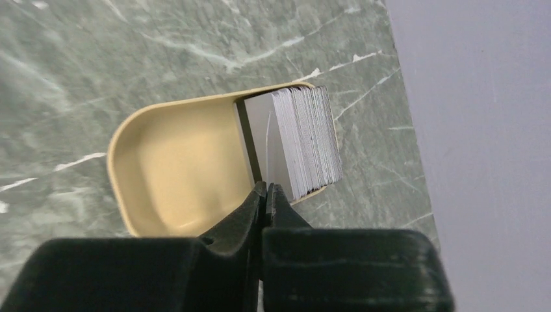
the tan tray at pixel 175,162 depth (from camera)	22.4 centimetres.
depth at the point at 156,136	21.5 centimetres.
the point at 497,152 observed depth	36.0 centimetres.
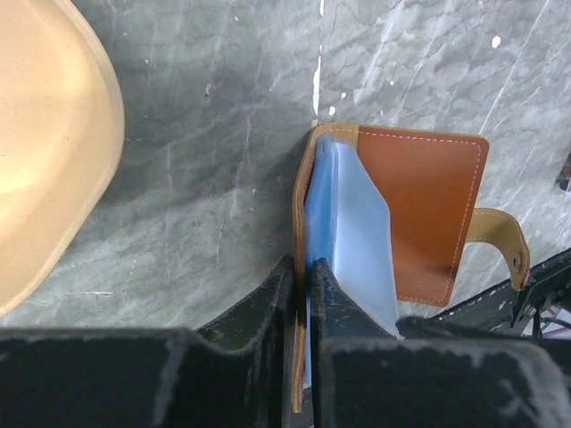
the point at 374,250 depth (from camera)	16.2 centimetres.
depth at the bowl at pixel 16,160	13.1 centimetres.
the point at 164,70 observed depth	14.0 centimetres.
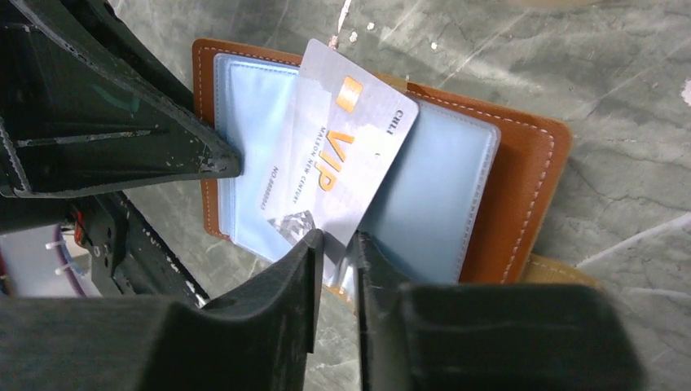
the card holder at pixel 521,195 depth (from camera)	10.2 centimetres.
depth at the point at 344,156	13.1 centimetres.
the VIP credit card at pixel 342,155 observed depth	13.1 centimetres.
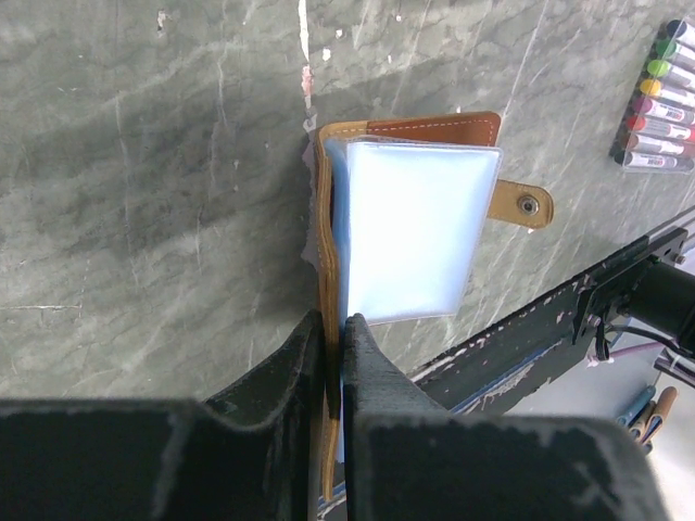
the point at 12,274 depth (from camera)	14.3 centimetres.
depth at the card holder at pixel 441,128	20.2 centimetres.
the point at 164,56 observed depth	14.2 centimetres.
